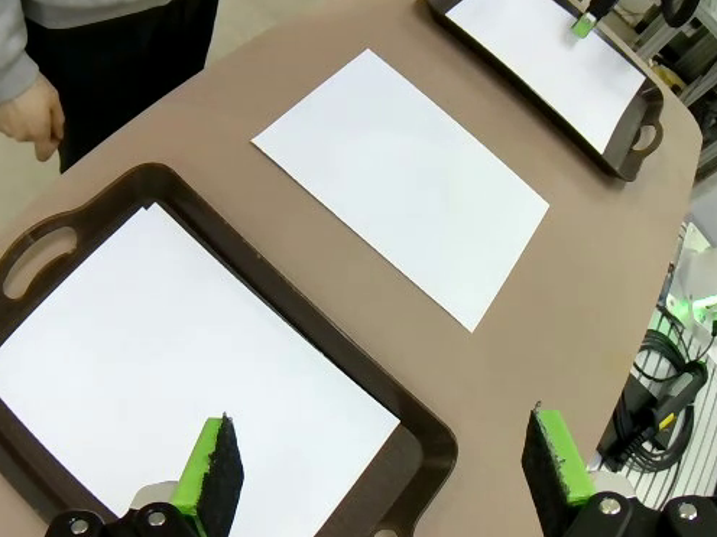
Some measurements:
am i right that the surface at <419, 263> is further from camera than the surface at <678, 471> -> No
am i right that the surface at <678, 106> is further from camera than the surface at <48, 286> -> Yes
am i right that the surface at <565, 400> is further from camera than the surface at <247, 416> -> Yes
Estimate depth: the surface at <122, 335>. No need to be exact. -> Approximately 0.40m
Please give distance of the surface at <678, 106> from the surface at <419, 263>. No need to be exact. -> Approximately 0.69m
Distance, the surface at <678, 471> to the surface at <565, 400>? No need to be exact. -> Approximately 0.42m
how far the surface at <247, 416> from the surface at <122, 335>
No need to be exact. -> Approximately 0.12m
